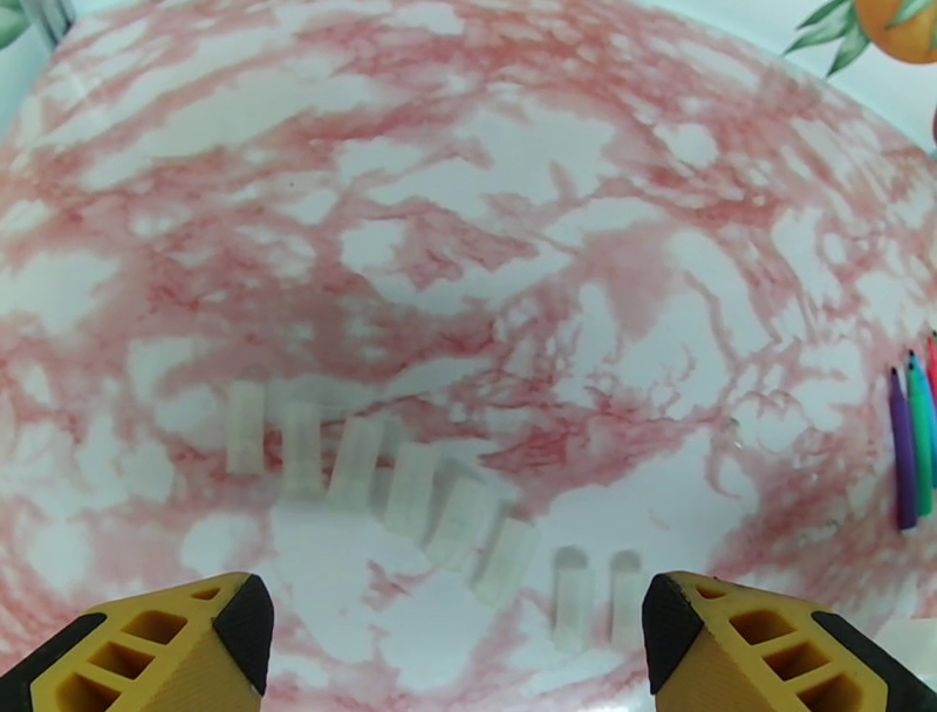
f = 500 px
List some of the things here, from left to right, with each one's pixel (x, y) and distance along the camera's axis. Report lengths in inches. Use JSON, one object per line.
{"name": "white translucent block", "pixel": [245, 409], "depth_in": 7.5}
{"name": "white translucent block", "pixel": [301, 436], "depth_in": 7.5}
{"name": "white translucent block", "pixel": [349, 488], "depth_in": 7.4}
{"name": "white translucent block", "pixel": [407, 511], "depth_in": 7.4}
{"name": "white translucent block", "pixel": [455, 535], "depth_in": 7.4}
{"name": "white translucent block", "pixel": [505, 568], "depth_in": 7.4}
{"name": "white translucent block", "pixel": [575, 586], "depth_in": 7.4}
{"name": "white translucent block", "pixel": [627, 588], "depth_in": 7.5}

